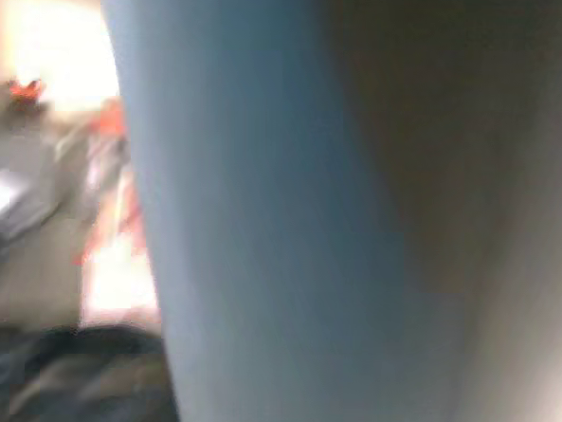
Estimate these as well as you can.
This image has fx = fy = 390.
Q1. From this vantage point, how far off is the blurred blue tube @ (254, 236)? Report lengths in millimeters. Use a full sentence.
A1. The blurred blue tube @ (254, 236) lies at roughly 56 mm from the camera.

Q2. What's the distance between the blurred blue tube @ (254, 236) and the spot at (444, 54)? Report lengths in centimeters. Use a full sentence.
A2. The real-world distance between the blurred blue tube @ (254, 236) and the spot at (444, 54) is approximately 3.4 cm.

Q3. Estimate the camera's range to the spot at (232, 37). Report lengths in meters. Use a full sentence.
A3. In this image, the depth of the spot at (232, 37) is roughly 0.049 m.

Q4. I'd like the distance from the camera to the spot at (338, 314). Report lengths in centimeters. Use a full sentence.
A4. In camera coordinates, the spot at (338, 314) has a depth of 5.7 cm.

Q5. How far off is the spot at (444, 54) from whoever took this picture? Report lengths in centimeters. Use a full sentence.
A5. The distance between the lens and the spot at (444, 54) is 4.5 cm.

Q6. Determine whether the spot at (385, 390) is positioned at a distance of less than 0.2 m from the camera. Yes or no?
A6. Yes

